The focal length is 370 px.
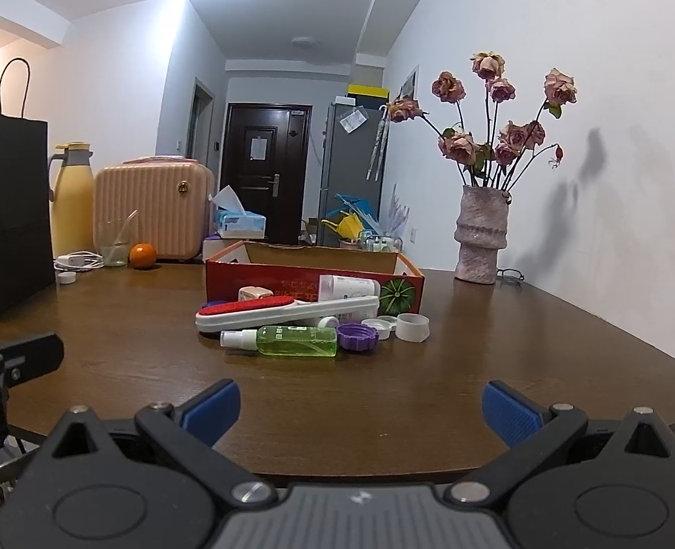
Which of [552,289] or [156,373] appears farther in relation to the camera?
[552,289]

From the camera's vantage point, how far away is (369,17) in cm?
269.7

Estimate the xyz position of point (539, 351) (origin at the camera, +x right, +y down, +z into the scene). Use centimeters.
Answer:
(27.9, 10.5, 45.3)

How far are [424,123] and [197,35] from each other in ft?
8.529

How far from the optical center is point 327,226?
3.151 metres

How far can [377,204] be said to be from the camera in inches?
132.37

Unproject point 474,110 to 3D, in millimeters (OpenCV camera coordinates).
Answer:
(559, -697, 1376)

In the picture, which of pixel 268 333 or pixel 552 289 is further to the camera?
pixel 552 289

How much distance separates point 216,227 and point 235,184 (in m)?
4.281

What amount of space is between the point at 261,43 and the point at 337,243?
2.647 m

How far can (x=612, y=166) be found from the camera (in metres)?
0.611

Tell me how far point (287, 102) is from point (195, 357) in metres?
4.959

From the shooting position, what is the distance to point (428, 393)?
0.339 meters

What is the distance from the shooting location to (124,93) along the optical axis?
249.8 cm

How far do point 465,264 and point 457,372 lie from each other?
0.541m

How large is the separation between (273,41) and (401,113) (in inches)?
153.19

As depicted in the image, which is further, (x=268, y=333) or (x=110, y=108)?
(x=110, y=108)

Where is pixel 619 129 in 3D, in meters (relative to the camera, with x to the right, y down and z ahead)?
(0.591, -0.324, 0.579)

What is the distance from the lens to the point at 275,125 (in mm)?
4737

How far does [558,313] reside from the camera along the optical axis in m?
0.650

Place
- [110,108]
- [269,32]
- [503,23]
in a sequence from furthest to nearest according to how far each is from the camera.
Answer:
[269,32] > [110,108] > [503,23]

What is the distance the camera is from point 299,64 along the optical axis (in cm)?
433.4

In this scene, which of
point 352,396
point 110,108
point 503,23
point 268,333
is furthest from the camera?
point 110,108
